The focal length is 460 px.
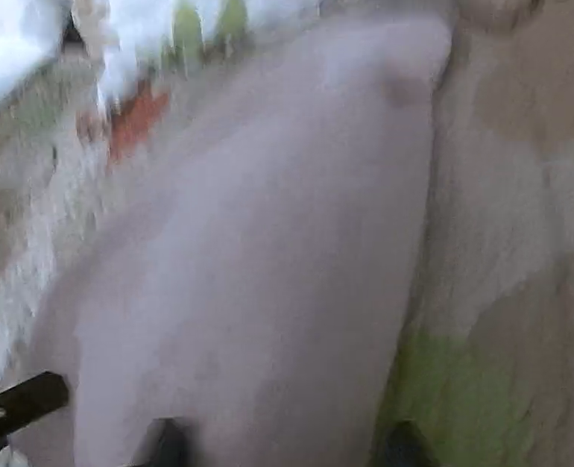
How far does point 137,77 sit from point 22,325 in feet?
0.881

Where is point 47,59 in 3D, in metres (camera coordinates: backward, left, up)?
(-0.611, 0.367, 0.286)

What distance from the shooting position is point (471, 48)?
0.736ft

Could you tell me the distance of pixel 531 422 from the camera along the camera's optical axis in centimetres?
12.1

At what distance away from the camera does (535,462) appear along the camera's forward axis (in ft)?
0.371

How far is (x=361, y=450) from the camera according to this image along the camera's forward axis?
14.1cm

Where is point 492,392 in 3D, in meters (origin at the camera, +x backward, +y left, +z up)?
(-0.133, -0.068, -0.050)

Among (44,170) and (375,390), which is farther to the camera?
(44,170)

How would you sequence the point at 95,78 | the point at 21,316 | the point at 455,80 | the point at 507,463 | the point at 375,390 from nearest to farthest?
1. the point at 507,463
2. the point at 375,390
3. the point at 455,80
4. the point at 21,316
5. the point at 95,78

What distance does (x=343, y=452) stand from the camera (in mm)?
141

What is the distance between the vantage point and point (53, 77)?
64.4 cm

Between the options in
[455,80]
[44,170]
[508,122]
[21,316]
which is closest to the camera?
[508,122]

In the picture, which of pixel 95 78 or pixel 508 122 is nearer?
pixel 508 122

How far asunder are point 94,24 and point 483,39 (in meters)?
0.394

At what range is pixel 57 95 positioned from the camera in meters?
0.642

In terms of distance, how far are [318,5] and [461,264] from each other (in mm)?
263

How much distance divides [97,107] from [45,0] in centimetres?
31.8

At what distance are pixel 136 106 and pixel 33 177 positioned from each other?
195mm

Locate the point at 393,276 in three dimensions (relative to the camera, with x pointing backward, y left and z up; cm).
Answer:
(-16.9, -4.0, -1.6)

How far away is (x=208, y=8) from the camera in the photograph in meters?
0.368

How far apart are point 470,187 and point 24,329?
34.5 centimetres

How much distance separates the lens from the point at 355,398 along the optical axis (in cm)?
14.9
